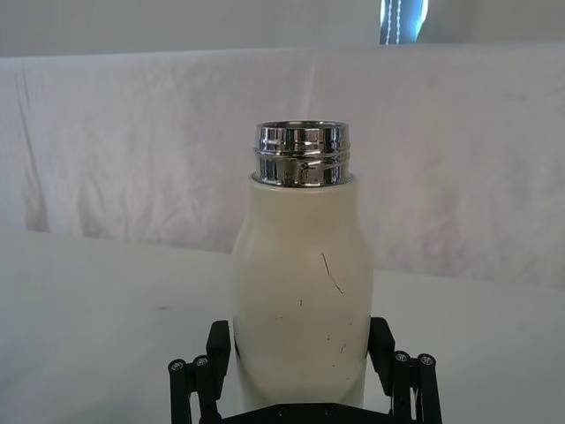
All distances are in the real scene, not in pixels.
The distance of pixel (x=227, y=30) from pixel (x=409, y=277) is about sixty-five centimetres.
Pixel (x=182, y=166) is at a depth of sixty centimetres.
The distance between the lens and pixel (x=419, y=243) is fifty-four centimetres.
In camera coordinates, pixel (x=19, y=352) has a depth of thirty-four centimetres.
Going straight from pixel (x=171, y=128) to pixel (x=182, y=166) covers seven centimetres.
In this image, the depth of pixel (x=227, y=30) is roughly seventy-six centimetres.
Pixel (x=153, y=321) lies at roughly thirty-nine centimetres from the camera.
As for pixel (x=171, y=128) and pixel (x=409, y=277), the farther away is pixel (x=171, y=128).
